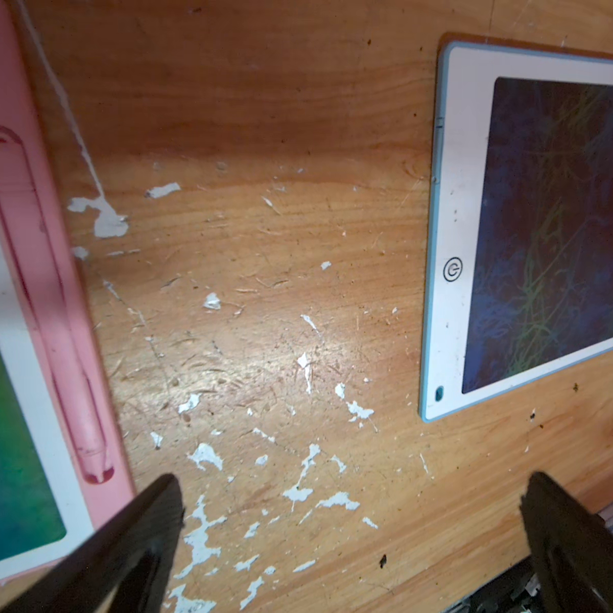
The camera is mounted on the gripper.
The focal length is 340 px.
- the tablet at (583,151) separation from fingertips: 8.4 inches
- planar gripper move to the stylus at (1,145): 3.9 inches left, 3.2 inches up
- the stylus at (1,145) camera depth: 3.8 inches
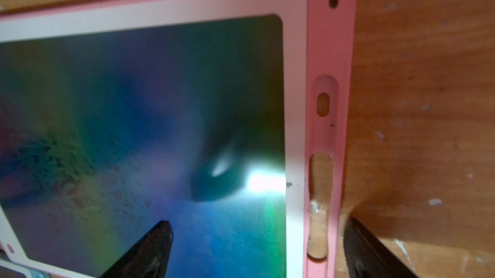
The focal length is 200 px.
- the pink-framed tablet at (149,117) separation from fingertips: 3.0 inches
